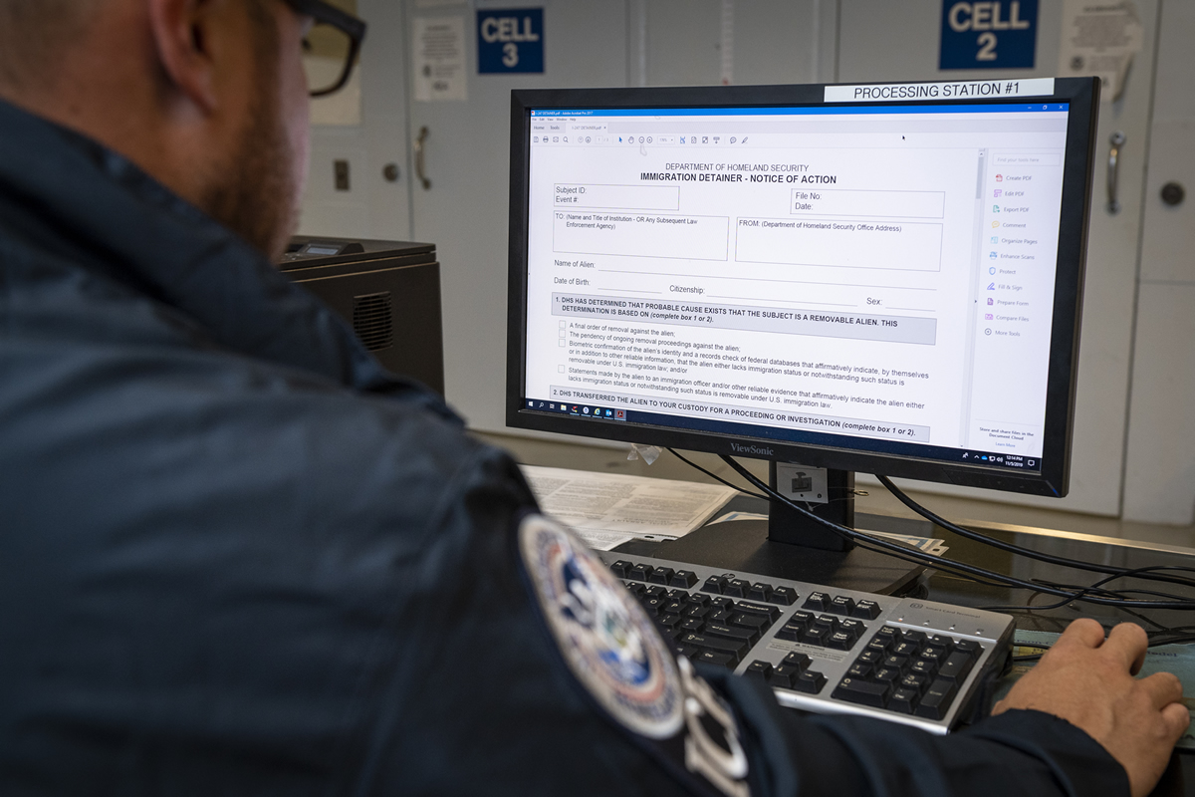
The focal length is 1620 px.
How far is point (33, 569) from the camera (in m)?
0.795
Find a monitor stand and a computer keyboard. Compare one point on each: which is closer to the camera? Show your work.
Monitor stand: pixel (795, 546), depth: about 141.8 cm
Computer keyboard: pixel (826, 639), depth: about 118.7 cm
Comparison: 118.7 < 141.8
Closer: computer keyboard
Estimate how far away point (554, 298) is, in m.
1.439
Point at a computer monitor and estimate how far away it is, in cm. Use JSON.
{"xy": [808, 275], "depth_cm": 132.6}
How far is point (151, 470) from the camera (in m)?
0.803
